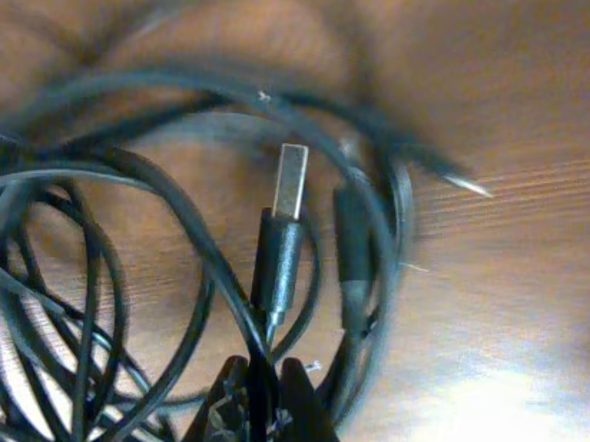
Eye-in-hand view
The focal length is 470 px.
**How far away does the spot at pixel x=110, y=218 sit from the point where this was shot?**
I'd say 127 mm.

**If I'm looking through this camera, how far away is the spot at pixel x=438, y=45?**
120 mm or so.

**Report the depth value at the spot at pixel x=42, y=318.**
The depth is 135 mm.

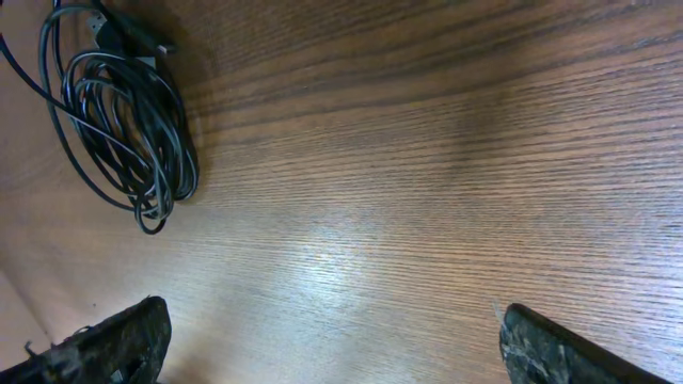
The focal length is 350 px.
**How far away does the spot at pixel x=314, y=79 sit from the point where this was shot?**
I'd say 150 mm.

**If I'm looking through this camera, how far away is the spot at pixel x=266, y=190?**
197 mm or so.

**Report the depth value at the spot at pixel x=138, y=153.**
The depth is 237 mm.

